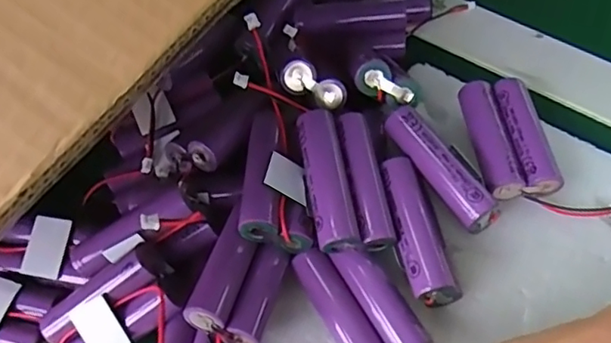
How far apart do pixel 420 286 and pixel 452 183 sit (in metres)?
0.051

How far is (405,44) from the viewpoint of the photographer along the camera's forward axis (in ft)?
1.150

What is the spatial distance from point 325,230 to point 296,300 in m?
0.049

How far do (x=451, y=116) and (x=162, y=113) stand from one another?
6.39 inches

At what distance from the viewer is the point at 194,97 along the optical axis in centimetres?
33.9

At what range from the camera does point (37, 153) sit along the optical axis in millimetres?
168

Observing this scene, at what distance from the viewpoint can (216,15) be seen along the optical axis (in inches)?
7.70

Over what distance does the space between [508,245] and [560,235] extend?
26mm

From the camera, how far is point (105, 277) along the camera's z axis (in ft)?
0.875

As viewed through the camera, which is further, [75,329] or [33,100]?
[75,329]

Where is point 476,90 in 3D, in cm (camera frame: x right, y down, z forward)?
(9.1, -4.3, 31.1)

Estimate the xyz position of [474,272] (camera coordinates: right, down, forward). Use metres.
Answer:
(0.083, 0.049, 0.286)

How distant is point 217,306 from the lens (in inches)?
9.64

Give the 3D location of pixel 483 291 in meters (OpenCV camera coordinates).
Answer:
(0.086, 0.058, 0.281)

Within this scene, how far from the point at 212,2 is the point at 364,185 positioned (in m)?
0.114

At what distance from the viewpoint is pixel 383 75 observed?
288 millimetres

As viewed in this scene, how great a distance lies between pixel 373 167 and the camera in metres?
0.274

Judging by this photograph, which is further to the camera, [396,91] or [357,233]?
[396,91]

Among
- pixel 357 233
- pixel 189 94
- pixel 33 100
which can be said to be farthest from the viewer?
pixel 189 94

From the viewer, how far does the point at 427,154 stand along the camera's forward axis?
27.5cm

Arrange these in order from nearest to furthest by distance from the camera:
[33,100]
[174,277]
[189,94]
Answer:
1. [33,100]
2. [174,277]
3. [189,94]

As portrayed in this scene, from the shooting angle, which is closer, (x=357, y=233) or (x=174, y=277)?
(x=357, y=233)

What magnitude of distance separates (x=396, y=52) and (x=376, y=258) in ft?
0.442
